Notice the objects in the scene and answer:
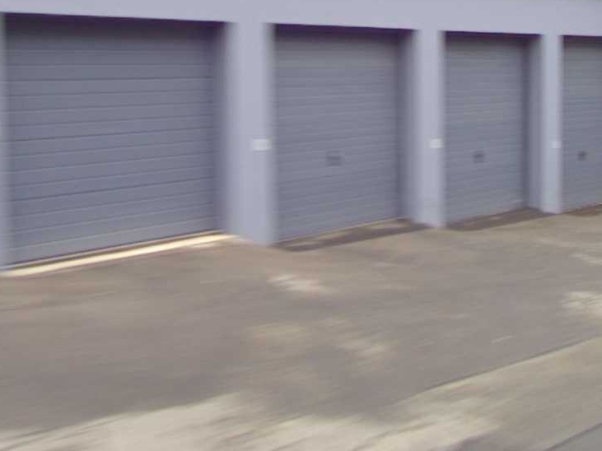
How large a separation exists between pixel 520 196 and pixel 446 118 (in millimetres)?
2157

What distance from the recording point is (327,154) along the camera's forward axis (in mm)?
9538

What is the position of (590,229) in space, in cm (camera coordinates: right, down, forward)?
(370, 3, 1079)

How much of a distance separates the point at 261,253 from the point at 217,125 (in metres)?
1.46

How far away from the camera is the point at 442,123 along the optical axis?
10936 millimetres

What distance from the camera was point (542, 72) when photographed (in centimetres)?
1218

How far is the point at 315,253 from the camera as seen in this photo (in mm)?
8292

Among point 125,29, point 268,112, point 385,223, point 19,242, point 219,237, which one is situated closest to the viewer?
point 19,242

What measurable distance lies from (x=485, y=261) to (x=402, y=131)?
8.66ft

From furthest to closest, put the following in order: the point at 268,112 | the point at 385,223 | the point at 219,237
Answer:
the point at 385,223
the point at 268,112
the point at 219,237

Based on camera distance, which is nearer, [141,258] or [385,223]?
[141,258]

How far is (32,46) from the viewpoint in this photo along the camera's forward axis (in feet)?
22.5

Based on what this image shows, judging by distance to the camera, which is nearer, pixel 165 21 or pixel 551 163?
pixel 165 21

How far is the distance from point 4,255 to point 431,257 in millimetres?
4112

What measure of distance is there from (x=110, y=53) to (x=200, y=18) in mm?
1063

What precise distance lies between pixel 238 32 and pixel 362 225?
2908mm

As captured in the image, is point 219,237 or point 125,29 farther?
point 219,237

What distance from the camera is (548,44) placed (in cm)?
1208

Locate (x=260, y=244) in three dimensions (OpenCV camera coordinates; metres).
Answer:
(-0.42, 0.18, 8.23)

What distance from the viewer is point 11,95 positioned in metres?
6.81

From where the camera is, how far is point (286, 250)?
807cm

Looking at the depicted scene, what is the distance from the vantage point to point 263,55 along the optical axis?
830cm

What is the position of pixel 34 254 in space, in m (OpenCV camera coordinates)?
(-2.34, 0.25, 7.12)
